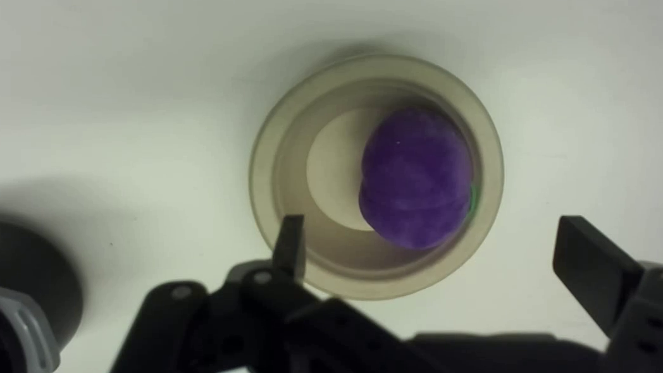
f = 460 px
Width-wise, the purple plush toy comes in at 0.064 m.
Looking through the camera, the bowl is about 0.318 m away.
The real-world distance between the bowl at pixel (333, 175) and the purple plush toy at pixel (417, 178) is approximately 0.076 m.
